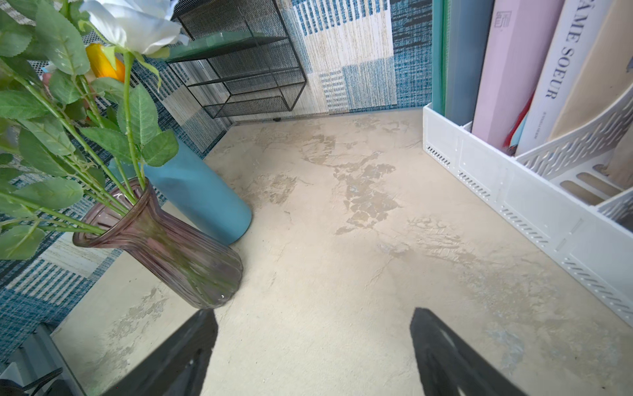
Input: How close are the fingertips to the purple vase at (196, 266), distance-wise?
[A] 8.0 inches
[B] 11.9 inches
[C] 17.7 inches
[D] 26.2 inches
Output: [B]
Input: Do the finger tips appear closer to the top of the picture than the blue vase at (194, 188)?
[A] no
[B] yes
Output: [A]
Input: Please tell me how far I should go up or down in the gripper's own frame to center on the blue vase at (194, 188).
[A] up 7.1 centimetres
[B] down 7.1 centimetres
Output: [B]
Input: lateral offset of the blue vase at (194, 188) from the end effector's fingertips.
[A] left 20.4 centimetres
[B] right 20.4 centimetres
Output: [A]
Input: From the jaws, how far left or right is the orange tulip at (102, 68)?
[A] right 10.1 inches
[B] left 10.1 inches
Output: [B]
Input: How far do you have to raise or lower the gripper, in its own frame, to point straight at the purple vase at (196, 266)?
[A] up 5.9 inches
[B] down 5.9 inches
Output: [B]
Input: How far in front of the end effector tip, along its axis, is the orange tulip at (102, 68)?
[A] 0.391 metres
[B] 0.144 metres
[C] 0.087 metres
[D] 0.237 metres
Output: [D]
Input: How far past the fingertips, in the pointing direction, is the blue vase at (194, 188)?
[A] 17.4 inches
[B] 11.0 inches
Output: [B]
